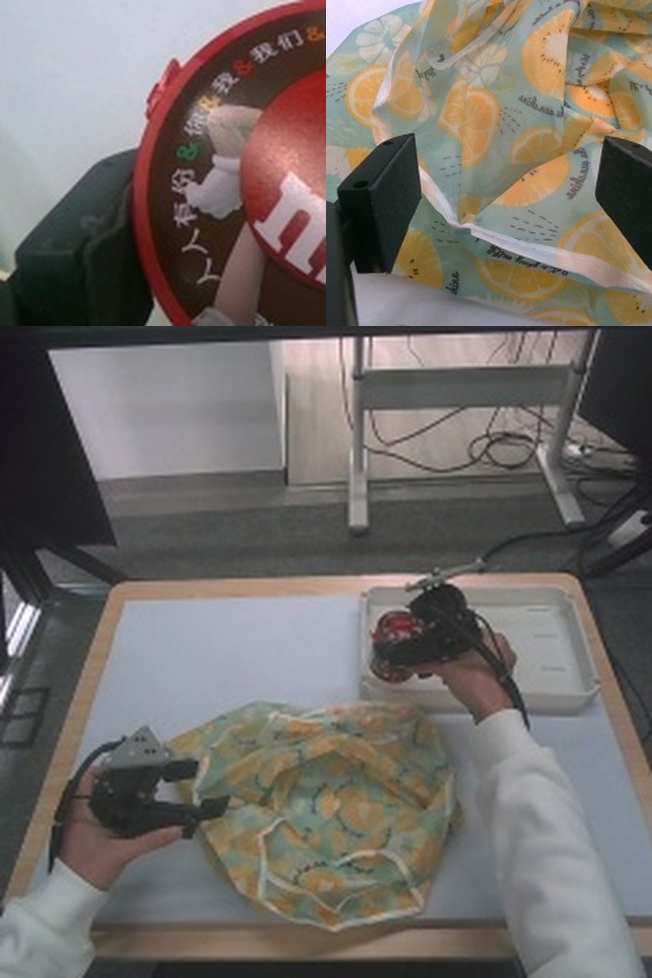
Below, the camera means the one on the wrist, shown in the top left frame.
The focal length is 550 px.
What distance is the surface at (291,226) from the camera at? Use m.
0.075 meters
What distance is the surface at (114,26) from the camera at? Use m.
0.280 meters
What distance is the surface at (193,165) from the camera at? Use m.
0.082 meters
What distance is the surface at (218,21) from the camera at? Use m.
0.265 meters
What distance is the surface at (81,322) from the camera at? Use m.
0.072 meters
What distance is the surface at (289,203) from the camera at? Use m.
0.076 meters
